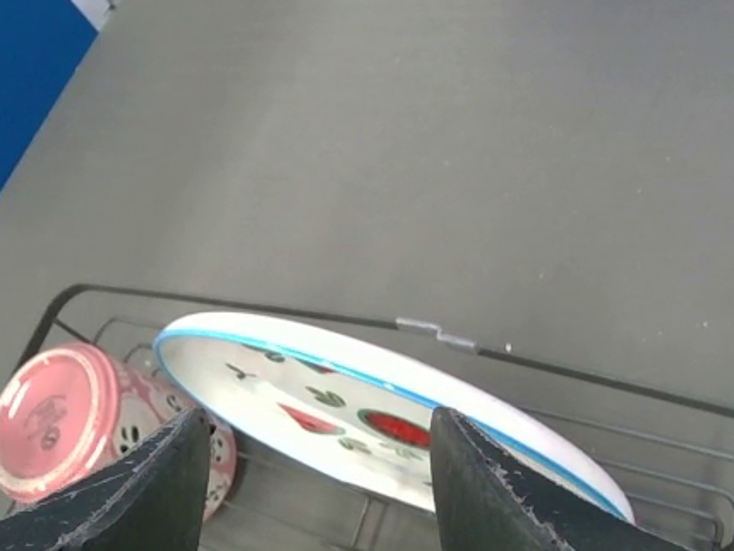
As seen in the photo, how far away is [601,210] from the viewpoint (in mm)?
434

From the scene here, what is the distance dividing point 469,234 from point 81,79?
1.747 ft

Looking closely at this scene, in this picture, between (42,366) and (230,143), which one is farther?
(230,143)

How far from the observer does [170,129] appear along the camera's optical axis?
65.1cm

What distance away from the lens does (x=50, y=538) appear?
0.07m

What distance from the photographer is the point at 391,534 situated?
375 mm

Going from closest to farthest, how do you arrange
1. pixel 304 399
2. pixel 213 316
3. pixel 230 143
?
pixel 213 316 < pixel 304 399 < pixel 230 143

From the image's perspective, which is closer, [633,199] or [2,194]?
[633,199]

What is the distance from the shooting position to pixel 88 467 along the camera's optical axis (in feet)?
1.01

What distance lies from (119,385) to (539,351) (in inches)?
9.36

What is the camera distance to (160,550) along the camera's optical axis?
10.1 cm

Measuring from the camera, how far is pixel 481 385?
403 millimetres

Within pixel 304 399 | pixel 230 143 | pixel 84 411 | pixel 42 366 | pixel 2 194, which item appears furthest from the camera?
pixel 2 194

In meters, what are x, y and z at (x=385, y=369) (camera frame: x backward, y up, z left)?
(-0.189, -0.027, -0.005)

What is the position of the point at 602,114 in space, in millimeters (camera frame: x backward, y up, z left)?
(-471, 108, -159)

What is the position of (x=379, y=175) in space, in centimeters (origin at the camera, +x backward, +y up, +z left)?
(-51.8, 7.4, -0.9)

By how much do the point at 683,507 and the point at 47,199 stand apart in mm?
622

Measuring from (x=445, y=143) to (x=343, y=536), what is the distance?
0.948 ft

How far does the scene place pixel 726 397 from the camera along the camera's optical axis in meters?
0.35

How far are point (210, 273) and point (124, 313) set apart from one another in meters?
0.08

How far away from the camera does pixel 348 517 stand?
39.0 cm

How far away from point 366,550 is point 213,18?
572mm
